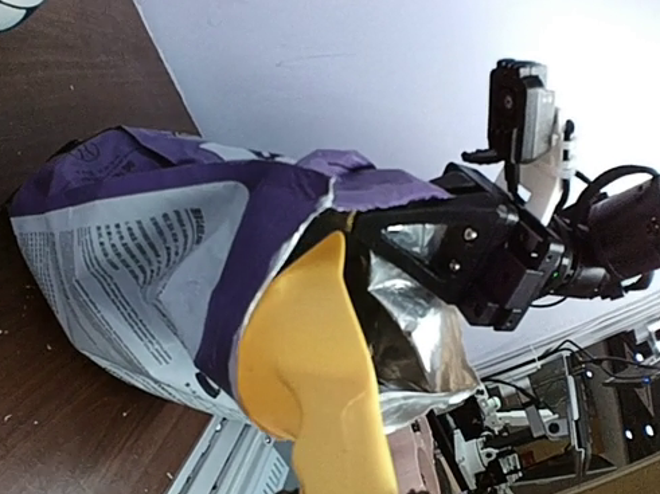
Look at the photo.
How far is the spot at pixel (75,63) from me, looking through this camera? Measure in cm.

~45.2cm.

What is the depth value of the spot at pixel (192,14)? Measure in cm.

~69.1cm.

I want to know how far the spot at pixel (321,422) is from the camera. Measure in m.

~0.101m.

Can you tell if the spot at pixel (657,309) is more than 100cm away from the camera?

No.

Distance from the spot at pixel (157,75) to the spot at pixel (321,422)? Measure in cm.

~65.9cm.

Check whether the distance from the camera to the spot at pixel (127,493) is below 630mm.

Yes.

